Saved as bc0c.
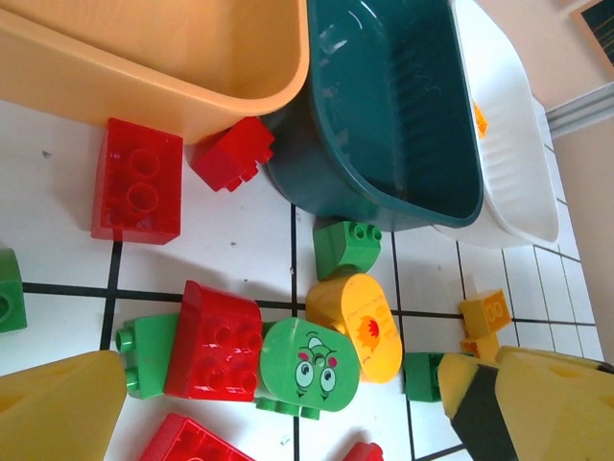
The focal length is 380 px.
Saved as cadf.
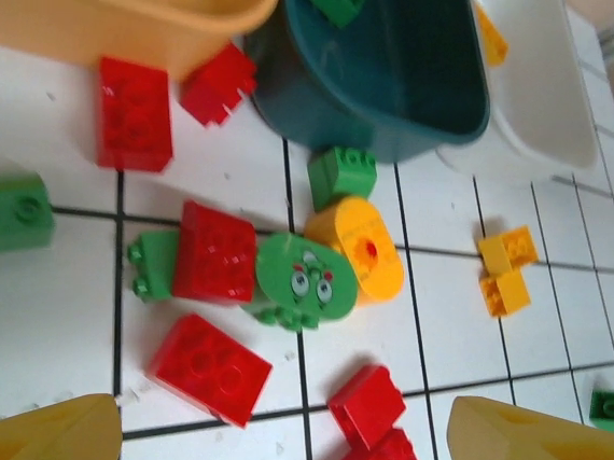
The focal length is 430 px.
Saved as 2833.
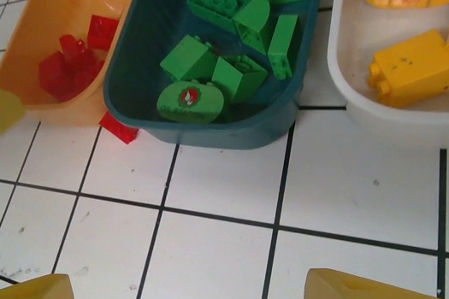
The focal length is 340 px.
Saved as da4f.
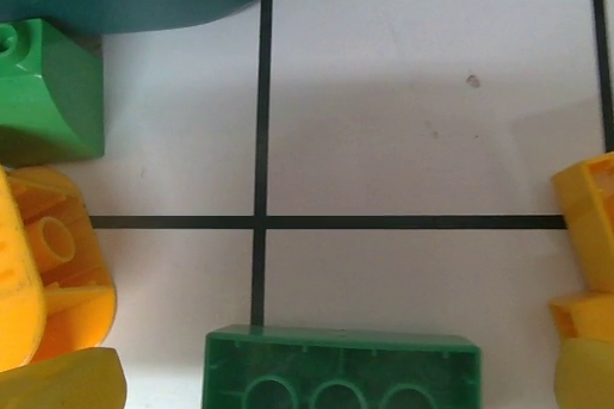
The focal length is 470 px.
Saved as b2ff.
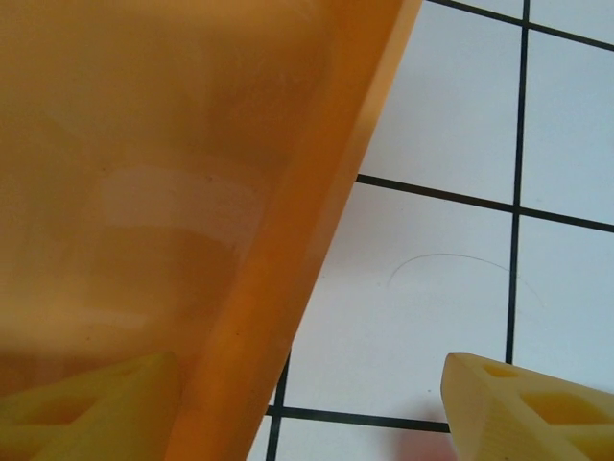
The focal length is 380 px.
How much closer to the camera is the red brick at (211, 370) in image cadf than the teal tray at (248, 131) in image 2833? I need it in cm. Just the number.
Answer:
3.7
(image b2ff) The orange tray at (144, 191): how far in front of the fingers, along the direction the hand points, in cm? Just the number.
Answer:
6.5
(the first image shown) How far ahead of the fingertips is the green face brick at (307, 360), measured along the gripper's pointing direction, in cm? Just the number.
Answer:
6.6
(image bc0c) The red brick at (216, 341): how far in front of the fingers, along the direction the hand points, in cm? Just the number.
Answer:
4.5
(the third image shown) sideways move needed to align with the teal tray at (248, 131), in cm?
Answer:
right 4.4
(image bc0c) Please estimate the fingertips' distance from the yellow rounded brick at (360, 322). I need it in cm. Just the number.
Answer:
12.1
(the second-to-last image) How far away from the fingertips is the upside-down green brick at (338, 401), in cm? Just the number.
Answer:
2.2
